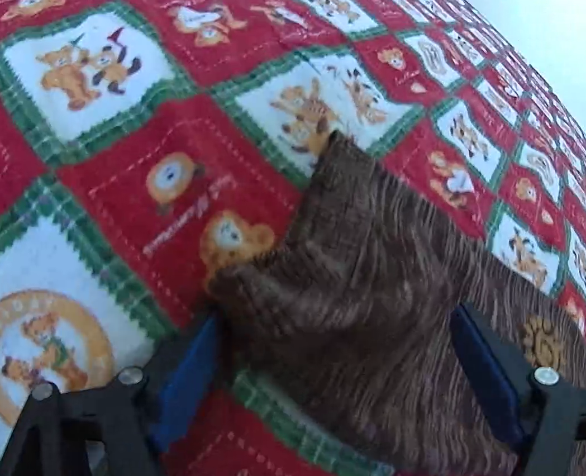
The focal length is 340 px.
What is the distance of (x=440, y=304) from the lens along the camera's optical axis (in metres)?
0.149

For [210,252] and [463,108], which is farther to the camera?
[463,108]

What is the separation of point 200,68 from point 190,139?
0.166 ft

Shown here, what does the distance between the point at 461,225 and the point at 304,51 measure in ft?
0.526

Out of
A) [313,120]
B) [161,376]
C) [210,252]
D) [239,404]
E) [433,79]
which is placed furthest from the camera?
[433,79]

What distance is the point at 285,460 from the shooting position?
100mm

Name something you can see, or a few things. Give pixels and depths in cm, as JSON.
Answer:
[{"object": "sleeve", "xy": [348, 282], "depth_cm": 12.8}]

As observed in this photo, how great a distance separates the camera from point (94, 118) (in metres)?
0.117

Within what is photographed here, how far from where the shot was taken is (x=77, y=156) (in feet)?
0.354

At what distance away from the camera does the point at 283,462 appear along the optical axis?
9.9cm

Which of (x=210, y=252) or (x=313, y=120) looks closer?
(x=210, y=252)

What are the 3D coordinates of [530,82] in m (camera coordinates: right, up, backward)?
(0.589, 0.391, -0.641)

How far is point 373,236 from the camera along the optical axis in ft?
0.494

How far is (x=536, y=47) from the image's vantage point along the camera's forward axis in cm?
136.9

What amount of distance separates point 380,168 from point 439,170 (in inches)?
2.96

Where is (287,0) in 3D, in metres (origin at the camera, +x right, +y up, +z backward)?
(-0.011, 0.204, -0.245)

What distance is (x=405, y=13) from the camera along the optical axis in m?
0.365

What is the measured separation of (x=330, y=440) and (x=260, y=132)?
0.456 feet
